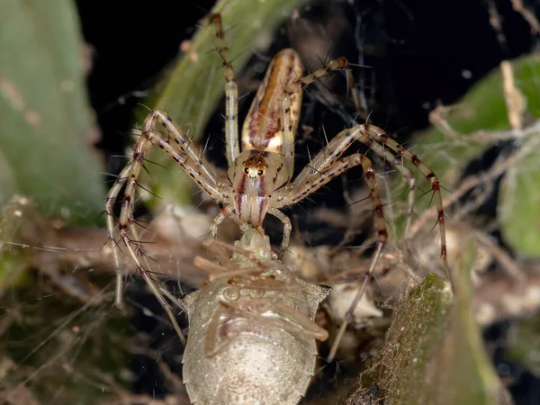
check: width of the lynx spider at (262, 163) < 0.025 m?
Answer:
Yes
what is distance of the lynx spider at (262, 163) to the camera
Measure in m.
Answer:
0.038
